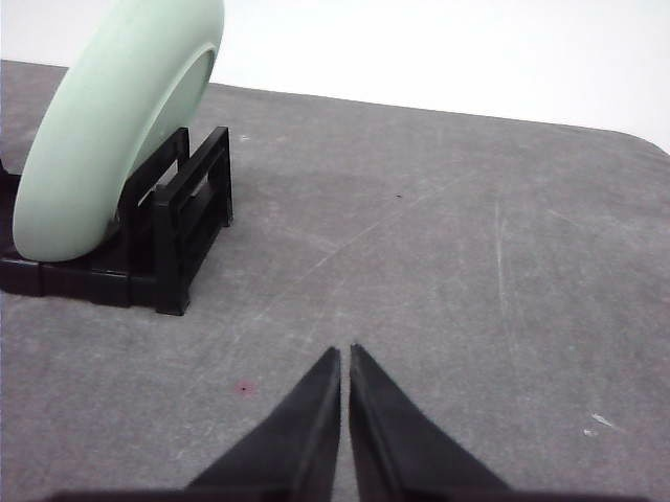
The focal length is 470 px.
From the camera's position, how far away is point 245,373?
0.850 feet

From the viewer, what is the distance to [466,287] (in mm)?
346

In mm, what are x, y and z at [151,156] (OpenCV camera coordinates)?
(-112, -54, 277)

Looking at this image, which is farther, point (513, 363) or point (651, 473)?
point (513, 363)

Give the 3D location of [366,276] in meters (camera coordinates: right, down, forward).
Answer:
(0.017, 0.020, 0.343)

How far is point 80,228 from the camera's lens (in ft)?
0.773

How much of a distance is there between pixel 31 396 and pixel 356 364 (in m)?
0.202

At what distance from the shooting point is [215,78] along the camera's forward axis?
2.245 feet

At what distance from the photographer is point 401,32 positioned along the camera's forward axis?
64.1 centimetres

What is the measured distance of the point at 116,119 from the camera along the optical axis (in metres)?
0.210

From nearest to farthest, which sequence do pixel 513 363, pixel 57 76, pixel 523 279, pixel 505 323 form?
pixel 513 363 < pixel 505 323 < pixel 523 279 < pixel 57 76

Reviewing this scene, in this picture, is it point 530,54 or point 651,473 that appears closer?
point 651,473

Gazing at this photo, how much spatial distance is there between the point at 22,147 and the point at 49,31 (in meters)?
0.306

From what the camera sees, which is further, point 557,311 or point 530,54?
point 530,54

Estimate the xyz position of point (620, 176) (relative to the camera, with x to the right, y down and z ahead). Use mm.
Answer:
(324, -86, 559)

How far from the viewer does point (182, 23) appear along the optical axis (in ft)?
0.748

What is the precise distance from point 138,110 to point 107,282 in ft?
0.386

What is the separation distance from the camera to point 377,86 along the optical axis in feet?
2.231

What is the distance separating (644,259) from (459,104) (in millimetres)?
369

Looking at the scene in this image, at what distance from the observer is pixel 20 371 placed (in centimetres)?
24.4

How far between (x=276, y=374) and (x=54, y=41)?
2.155ft

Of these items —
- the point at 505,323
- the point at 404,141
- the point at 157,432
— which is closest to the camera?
the point at 157,432

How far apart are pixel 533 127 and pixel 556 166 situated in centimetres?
14.5
